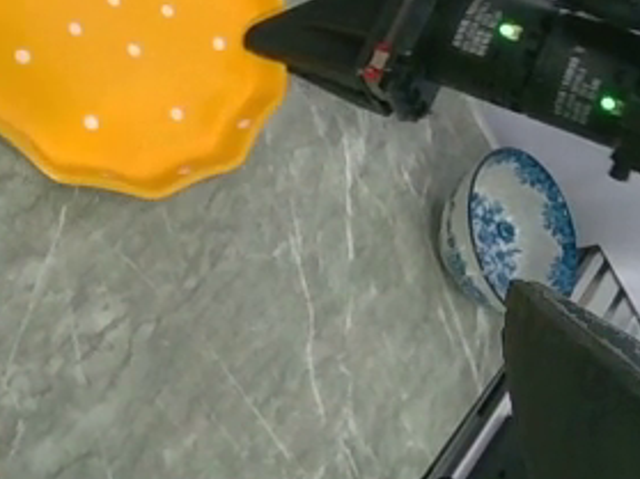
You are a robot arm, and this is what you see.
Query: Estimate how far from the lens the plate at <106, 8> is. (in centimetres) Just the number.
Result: 46.1
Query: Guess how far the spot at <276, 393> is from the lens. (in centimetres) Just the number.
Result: 51.4
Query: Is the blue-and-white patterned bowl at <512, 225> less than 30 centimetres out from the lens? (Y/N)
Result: N
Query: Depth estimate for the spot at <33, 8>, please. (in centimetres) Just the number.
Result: 43.6
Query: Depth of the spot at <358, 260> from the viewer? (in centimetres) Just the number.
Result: 57.8
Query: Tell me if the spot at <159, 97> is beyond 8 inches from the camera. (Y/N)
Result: Y
